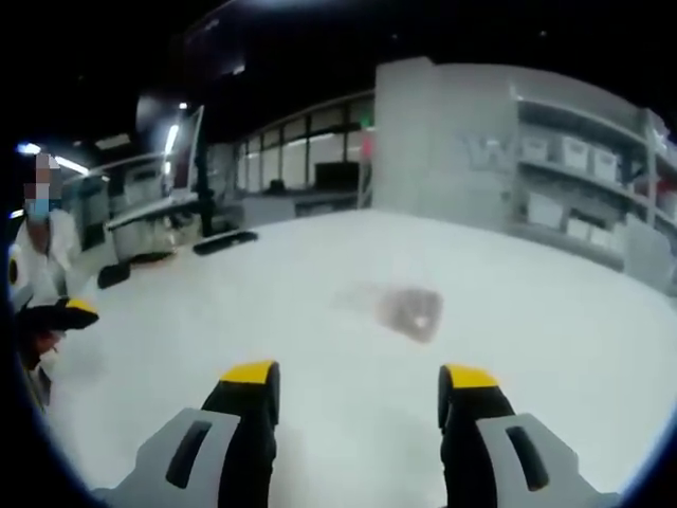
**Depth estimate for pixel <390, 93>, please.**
2.23 m

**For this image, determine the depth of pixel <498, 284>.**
0.33 m

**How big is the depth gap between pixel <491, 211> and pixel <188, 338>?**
1.96 m

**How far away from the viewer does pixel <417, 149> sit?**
2.38 m

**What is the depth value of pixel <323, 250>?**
0.47 m

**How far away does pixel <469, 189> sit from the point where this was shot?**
2.24 m

